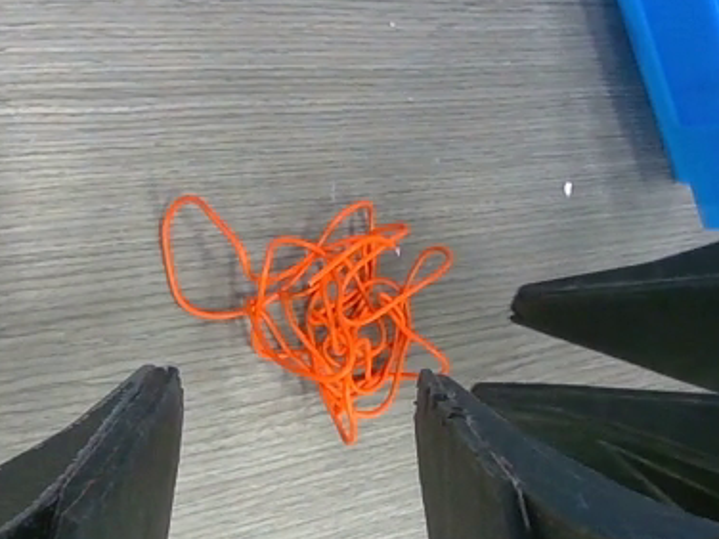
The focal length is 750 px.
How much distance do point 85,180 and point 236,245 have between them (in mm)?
50

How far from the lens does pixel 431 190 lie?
27.2 cm

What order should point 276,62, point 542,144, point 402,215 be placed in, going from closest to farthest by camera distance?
1. point 276,62
2. point 402,215
3. point 542,144

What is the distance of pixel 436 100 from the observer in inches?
10.70

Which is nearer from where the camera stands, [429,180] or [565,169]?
[429,180]

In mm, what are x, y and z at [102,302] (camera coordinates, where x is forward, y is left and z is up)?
(221, 77, -10)

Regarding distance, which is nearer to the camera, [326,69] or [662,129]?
[326,69]

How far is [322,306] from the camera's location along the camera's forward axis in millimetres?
251

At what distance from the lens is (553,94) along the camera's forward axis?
0.971 feet

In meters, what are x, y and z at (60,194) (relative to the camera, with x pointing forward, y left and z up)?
(0.214, 0.087, 0.022)

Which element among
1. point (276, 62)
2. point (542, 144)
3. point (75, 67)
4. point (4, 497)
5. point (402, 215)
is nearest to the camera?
point (4, 497)

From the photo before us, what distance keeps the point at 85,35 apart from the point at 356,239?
0.106 metres

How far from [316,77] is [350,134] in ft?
0.072

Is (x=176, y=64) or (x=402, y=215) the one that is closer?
(x=176, y=64)

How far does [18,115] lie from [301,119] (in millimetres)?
87

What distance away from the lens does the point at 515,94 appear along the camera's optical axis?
288 millimetres

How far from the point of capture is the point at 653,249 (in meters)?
0.324

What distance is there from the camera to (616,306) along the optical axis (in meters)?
0.204

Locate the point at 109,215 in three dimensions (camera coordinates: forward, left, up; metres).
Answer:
(0.221, 0.075, 0.016)

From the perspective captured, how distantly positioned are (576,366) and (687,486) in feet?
0.462

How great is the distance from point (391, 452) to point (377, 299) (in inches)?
2.19

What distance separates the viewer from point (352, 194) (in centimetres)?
25.8

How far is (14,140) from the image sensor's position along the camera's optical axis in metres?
0.208
